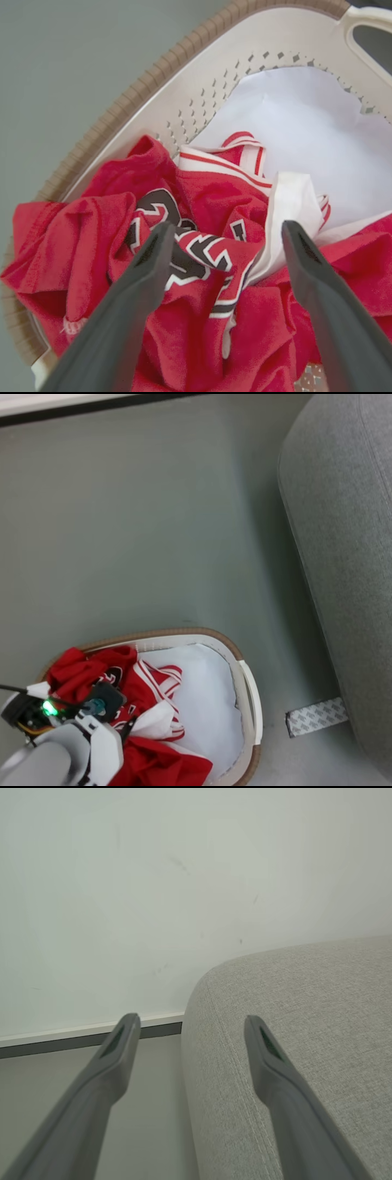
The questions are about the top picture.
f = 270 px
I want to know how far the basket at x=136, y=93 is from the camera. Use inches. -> That's 6.5 in.
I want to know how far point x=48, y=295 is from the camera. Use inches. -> That's 5.6 in.
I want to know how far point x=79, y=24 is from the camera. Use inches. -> That's 13.2 in.
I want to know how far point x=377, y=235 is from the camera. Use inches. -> That's 5.7 in.
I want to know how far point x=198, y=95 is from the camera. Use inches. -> That's 8.2 in.
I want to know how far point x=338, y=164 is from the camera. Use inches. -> That's 9.4 in.
